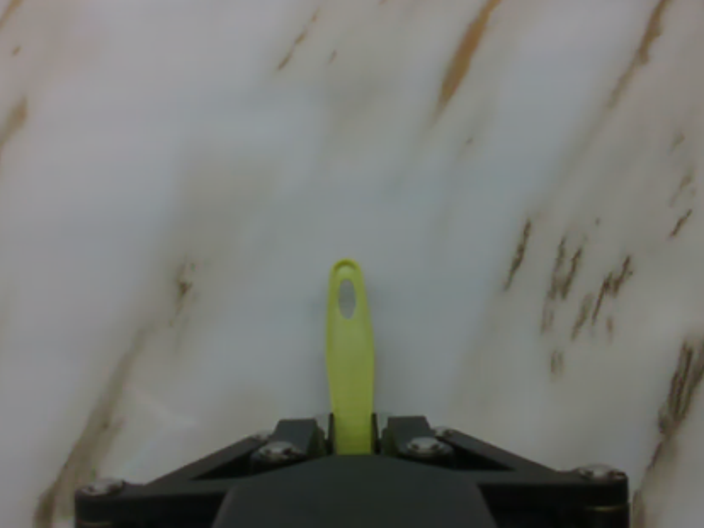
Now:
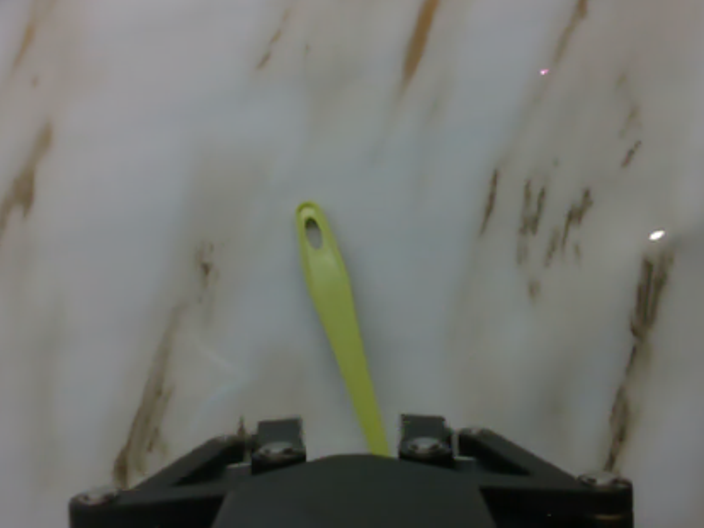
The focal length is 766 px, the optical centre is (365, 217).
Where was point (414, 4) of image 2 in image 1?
[459, 24]
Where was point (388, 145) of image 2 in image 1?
[411, 176]
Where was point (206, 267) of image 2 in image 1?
[183, 286]
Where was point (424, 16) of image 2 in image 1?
[468, 38]
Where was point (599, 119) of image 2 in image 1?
[649, 180]
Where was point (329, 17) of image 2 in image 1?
[362, 25]
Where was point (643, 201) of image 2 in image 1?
[689, 277]
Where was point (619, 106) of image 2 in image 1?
[673, 168]
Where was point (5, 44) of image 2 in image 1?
out of view
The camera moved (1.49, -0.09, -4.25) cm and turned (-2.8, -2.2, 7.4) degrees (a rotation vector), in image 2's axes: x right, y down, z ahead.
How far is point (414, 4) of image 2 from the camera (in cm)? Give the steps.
In image 1: (459, 24)
Lens distortion: small
Without the rotation = (459, 24) rotated by (2.8, 2.2, -7.4) degrees = (462, -30)
Disparity in x = 462 - 414 = 48 px
Pixels from centre = 462 - 365 = 97 px
Depth = (focal length * move right - pixels from centre * move ahead) / disparity = (766 * 1.49 - 97 * (-4.25)) / 48 = (1141.34 - (-412.25)) / 48 = 1553.59 / 48 = 32.4 cm
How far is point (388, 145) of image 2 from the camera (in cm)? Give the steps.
In image 1: (411, 176)
Lens distortion: small
Without the rotation = (411, 176) rotated by (2.8, 2.2, -7.4) degrees = (433, 131)
Disparity in x = 433 - 388 = 45 px
Pixels from centre = 433 - 365 = 68 px
Depth = (focal length * move right - pixels from centre * move ahead) / disparity = (766 * 1.49 - 68 * (-4.25)) / 45 = (1141.34 - (-289)) / 45 = 1430.34 / 45 = 31.8 cm
